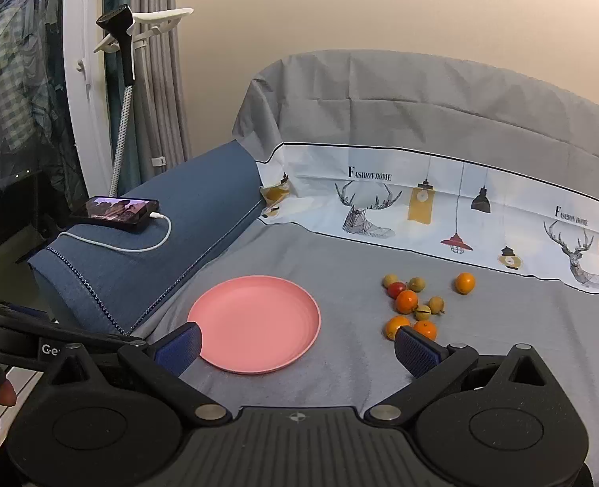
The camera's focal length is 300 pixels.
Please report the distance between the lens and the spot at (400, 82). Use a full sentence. Along the camera's viewing axis, the spot at (400, 82) is 24.8in out.
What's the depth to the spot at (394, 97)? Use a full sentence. The distance from the camera to the spot at (394, 97) comes out to 25.4in.
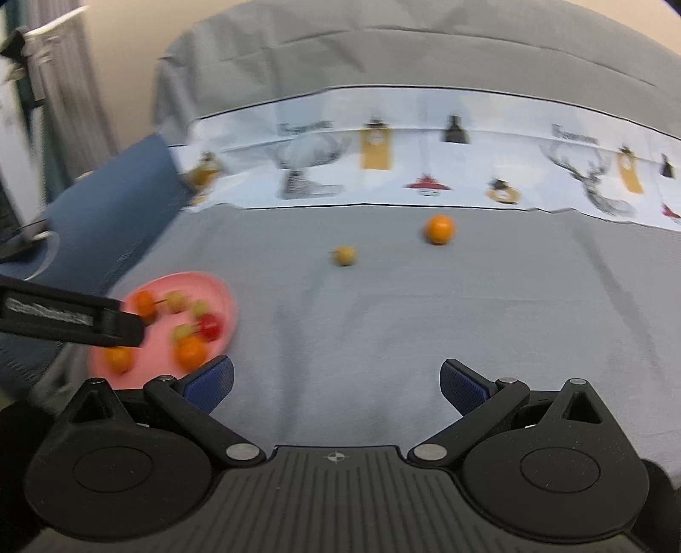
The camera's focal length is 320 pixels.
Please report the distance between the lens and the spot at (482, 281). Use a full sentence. Along the camera's viewing axis, the spot at (482, 281) is 13.9in out.
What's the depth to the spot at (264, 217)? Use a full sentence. The distance from the camera to the spot at (264, 217) comes out to 20.7in.
